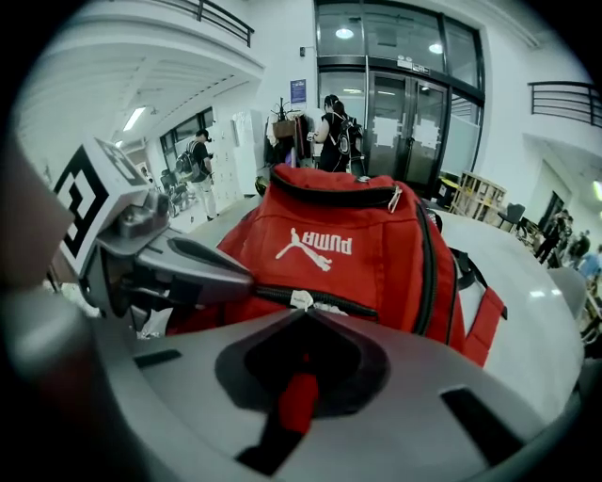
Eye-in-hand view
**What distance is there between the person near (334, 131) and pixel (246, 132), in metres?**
1.91

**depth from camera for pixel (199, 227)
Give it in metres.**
2.16

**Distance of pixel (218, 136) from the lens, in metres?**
2.23

